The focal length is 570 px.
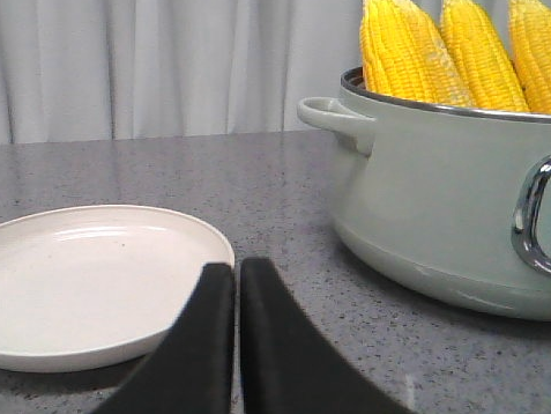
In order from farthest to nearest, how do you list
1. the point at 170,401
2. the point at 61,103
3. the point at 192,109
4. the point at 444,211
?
the point at 192,109 > the point at 61,103 > the point at 444,211 > the point at 170,401

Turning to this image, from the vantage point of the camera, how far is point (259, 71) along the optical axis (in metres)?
0.78

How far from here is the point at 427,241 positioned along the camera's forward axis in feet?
1.16

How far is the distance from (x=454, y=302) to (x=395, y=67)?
16.9 centimetres

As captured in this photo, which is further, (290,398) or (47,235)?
(47,235)

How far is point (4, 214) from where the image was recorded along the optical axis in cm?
51.0

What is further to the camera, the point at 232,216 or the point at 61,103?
the point at 61,103

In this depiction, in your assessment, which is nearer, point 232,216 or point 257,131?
point 232,216

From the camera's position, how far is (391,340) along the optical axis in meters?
0.35

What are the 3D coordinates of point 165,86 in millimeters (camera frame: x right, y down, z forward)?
(-146, -161, 749)

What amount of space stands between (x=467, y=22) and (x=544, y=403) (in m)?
0.30

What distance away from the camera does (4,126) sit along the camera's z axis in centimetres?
72.1

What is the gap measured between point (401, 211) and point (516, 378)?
107mm

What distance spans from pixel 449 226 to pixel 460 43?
0.21m

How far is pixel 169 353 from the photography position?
3.32 inches

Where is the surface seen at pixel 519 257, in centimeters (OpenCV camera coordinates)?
(13.3, 2.7, 33.2)

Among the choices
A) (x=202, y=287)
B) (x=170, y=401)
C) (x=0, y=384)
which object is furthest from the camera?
(x=0, y=384)

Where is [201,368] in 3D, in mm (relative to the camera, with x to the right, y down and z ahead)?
(-10, 22, 80)

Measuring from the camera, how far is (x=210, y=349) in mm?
85

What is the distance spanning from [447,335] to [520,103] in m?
0.20

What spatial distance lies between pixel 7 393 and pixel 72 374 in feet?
0.11

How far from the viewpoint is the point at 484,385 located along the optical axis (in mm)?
321

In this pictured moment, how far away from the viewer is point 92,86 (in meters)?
0.73
